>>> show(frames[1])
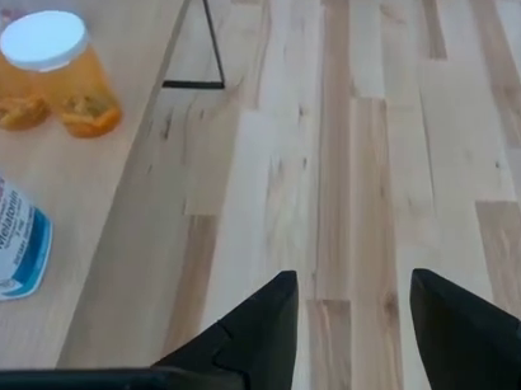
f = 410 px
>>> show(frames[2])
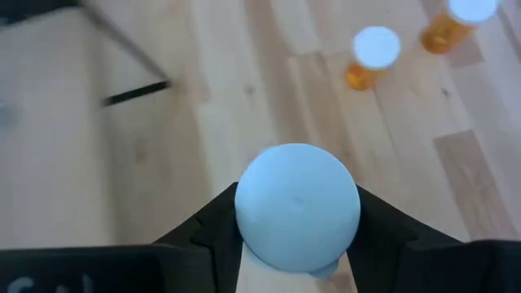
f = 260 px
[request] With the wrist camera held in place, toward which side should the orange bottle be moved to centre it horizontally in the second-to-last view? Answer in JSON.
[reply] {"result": "right"}
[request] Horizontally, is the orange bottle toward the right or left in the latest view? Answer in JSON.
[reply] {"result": "right"}
